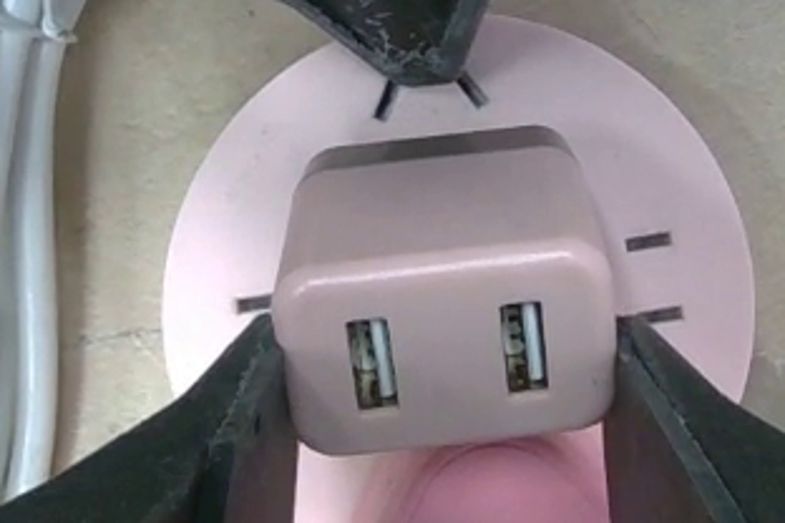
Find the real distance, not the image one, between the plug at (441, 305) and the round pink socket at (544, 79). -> 6.7cm
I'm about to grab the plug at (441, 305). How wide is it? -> 3.9cm
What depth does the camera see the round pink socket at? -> 18.5cm
